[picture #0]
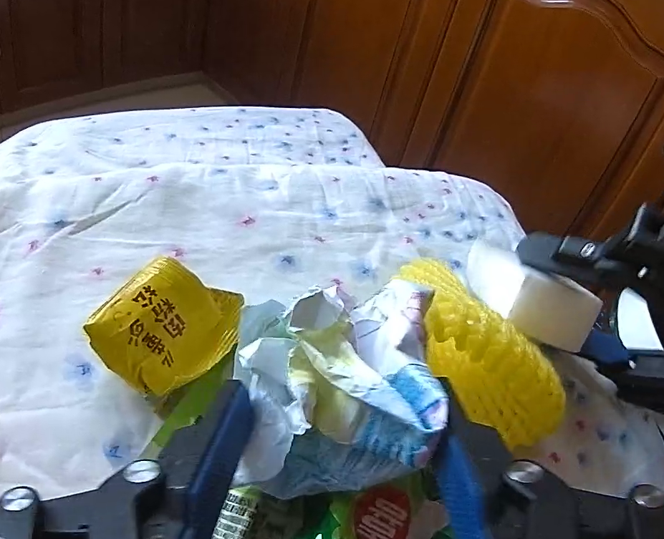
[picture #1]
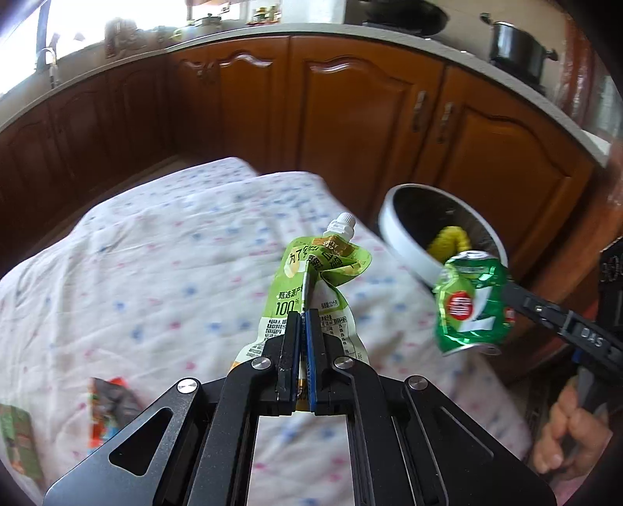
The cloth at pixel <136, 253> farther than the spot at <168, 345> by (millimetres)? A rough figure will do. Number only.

60

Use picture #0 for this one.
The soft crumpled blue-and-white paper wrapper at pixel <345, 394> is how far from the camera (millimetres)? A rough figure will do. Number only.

96

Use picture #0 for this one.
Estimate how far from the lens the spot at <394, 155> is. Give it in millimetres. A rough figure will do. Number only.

858

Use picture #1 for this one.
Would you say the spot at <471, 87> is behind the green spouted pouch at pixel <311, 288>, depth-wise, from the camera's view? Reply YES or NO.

YES

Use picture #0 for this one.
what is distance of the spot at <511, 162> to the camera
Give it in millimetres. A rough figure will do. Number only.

660

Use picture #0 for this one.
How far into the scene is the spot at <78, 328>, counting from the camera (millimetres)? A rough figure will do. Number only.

179

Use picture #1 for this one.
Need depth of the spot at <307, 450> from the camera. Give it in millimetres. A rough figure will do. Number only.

129

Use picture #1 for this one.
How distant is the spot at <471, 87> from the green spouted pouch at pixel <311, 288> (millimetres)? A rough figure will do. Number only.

568

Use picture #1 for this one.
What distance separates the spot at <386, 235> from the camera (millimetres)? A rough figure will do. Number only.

275

